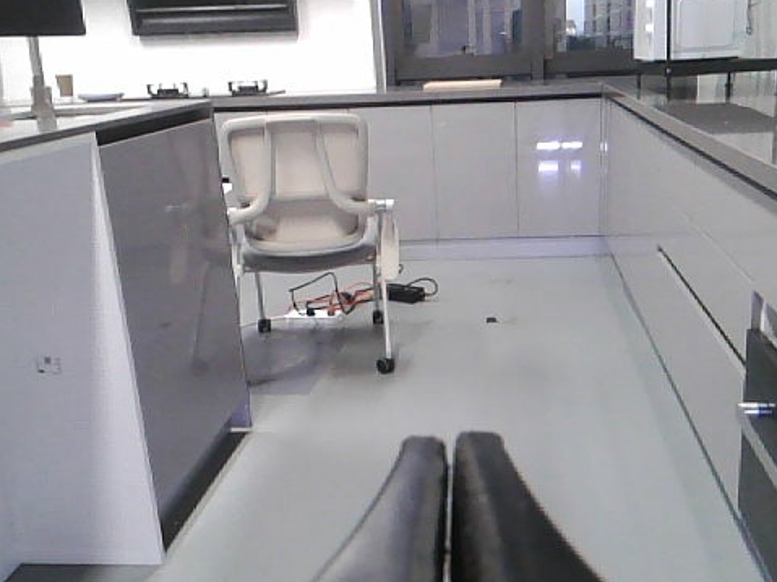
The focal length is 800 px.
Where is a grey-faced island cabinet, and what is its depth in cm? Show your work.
Pixel: (176, 300)
Edge pixels: (97, 120), (97, 563)
Span in the image = 563 - 120 = 443 px
True span ~ 92.8 cm
Distance from the camera = focal length * true span / span in the image = 800 * 92.8 / 443 = 167.6 cm
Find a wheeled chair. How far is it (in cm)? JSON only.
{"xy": [312, 203], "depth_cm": 249.9}
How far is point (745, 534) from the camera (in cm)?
162.7
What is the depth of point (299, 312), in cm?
323.6
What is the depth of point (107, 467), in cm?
164.8
